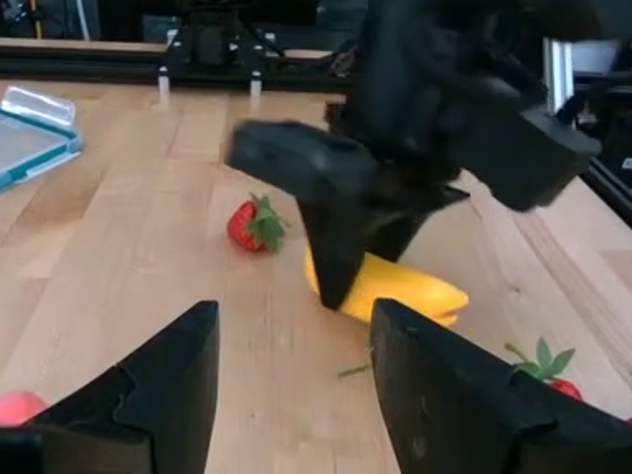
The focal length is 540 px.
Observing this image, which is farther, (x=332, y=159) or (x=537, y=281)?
(x=537, y=281)

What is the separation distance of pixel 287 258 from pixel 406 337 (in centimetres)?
28.0

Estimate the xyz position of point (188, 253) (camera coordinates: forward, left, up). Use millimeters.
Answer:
(358, 88, -11)

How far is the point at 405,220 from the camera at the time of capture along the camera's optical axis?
301 mm

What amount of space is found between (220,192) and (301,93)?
249 mm

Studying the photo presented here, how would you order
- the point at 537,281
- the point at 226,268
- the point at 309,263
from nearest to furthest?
the point at 309,263, the point at 226,268, the point at 537,281

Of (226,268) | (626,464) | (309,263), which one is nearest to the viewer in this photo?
(626,464)

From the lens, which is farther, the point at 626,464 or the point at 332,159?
the point at 332,159

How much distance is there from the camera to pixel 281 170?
214mm

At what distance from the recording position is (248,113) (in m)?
0.574

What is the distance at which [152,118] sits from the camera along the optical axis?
0.542 meters

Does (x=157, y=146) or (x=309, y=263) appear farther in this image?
(x=157, y=146)

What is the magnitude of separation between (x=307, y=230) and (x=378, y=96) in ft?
0.250

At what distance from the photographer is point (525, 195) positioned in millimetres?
238

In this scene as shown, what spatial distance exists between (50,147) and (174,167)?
108 mm

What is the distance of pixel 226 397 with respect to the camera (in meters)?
0.264

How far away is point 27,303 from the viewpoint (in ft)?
0.975

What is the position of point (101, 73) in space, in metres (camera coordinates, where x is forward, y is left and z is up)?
(0.609, 0.258, 0.196)

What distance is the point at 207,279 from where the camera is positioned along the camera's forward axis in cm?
33.7

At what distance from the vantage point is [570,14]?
184mm

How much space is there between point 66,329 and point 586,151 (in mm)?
269

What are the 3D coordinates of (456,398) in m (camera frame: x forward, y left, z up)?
(0.072, -0.018, -0.021)

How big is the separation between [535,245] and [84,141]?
395 mm
